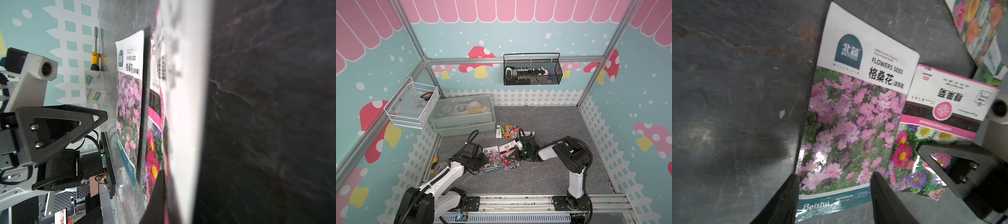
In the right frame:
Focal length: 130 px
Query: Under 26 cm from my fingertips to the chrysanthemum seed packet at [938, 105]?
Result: Yes.
